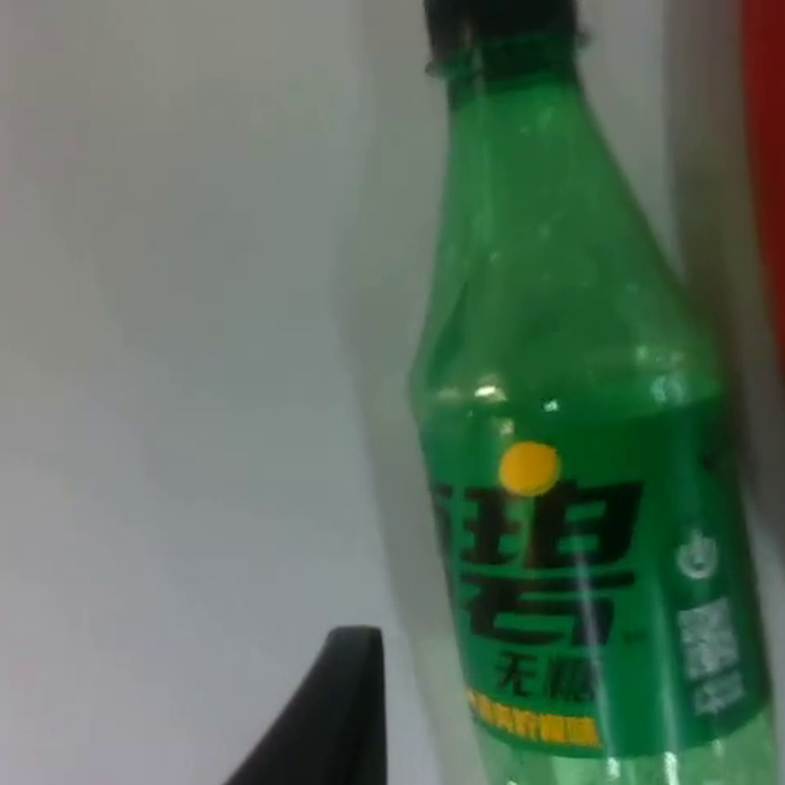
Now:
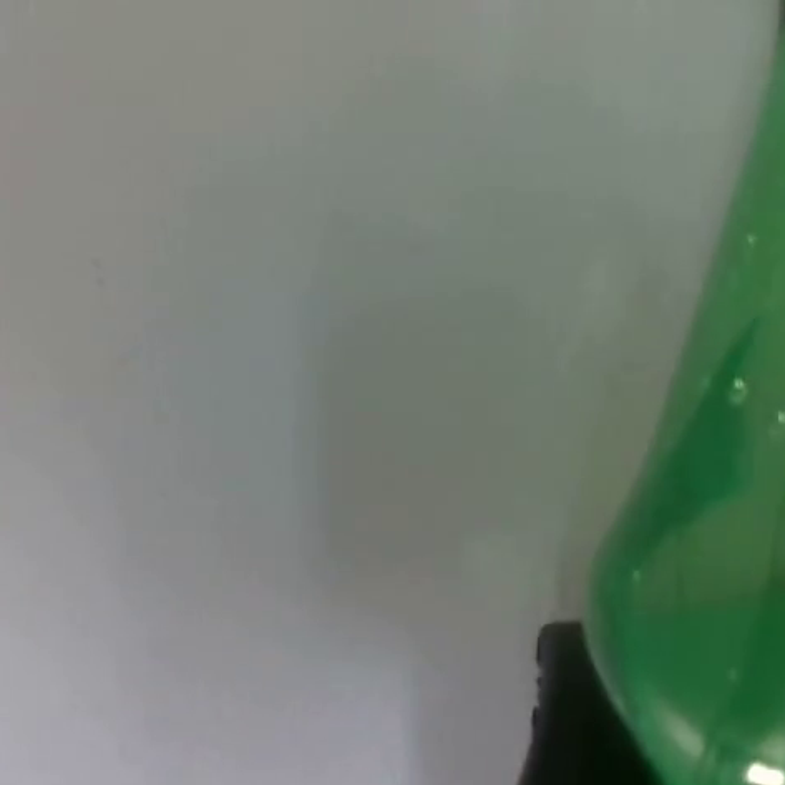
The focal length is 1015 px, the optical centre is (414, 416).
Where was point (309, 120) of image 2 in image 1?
[279, 153]
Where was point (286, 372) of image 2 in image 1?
[272, 288]
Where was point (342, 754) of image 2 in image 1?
[313, 513]
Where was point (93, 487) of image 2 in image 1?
[169, 355]
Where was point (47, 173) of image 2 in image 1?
[145, 185]
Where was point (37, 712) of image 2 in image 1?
[139, 489]
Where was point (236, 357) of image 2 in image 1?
[245, 280]
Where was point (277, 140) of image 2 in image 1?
[263, 164]
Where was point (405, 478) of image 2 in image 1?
[340, 343]
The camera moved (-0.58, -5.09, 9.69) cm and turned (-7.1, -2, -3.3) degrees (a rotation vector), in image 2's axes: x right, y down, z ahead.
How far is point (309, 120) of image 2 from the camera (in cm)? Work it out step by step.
In image 1: (279, 153)
Lens distortion: small
Corrected for the turn = (279, 153) rotated by (7.1, 2, 3.3) degrees = (330, 8)
Shift in y = 8 - 120 = -112 px
Pixels from centre = 8 - 416 = -408 px
Depth = (focal length * move down - pixels from centre * move ahead) / shift = (1015 * (-5.09) - (-408) * 9.69) / (-112) = (-5166.35 - (-3953.52)) / (-112) = -1212.83 / (-112) = 10.8 cm
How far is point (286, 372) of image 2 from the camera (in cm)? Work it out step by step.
In image 1: (272, 288)
Lens distortion: small
Corrected for the turn = (272, 288) rotated by (7.1, 2, 3.3) degrees = (316, 151)
Shift in y = 151 - 372 = -221 px
Pixels from centre = 151 - 416 = -265 px
Depth = (focal length * move down - pixels from centre * move ahead) / shift = (1015 * (-5.09) - (-265) * 9.69) / (-221) = (-5166.35 - (-2567.85)) / (-221) = -2598.5 / (-221) = 11.8 cm
